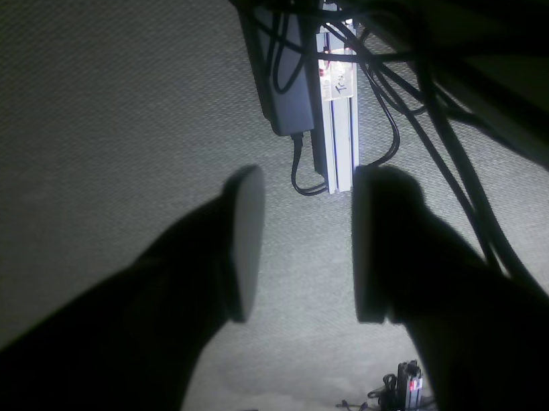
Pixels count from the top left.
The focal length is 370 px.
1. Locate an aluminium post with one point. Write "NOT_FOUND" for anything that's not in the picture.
(338, 118)
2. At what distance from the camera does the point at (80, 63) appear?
about 58.9 cm
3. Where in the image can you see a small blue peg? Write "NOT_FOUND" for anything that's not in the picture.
NOT_FOUND
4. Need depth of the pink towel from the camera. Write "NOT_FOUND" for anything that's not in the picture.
NOT_FOUND
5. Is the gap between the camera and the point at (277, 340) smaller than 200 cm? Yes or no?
yes
